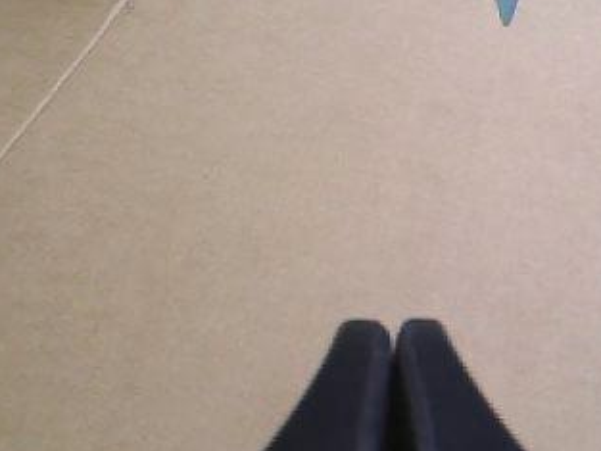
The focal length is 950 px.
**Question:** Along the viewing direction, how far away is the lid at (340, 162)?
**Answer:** 0.386 m

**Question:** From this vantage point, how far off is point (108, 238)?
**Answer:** 0.357 m

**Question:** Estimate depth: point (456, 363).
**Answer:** 0.107 m

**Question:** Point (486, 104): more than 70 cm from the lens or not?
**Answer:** no

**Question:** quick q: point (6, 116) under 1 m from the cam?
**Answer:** yes

